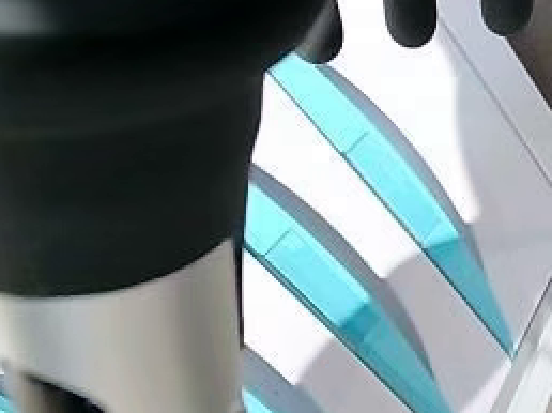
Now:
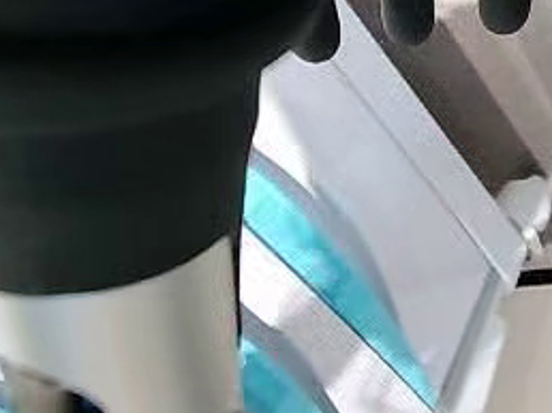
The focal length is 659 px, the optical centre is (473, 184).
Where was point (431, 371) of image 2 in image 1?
[512, 325]
